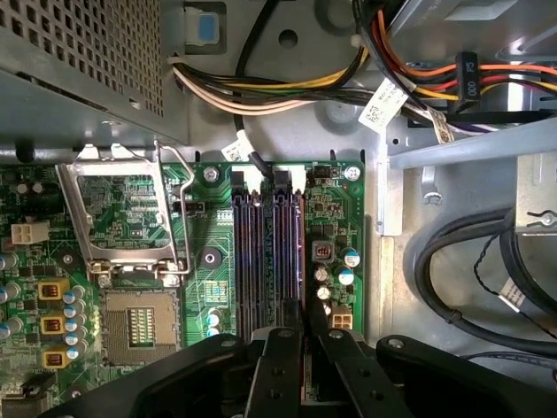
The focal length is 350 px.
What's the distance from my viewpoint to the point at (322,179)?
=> 179 millimeters
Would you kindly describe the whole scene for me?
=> The view looks into an open metal computer case with a green circuit board mounted on the left. The board has a square socket with a raised metal frame and a group of long upright slots, while bundled cables run along the top and right. A black robotic gripper reaches in from the bottom.
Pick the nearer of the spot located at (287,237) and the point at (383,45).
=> the point at (383,45)
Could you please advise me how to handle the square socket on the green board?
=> Avoid touching its delicate contacts
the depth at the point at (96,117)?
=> 101 millimeters
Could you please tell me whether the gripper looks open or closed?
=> Closed, or nearly so
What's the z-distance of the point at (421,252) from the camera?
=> 191 millimeters
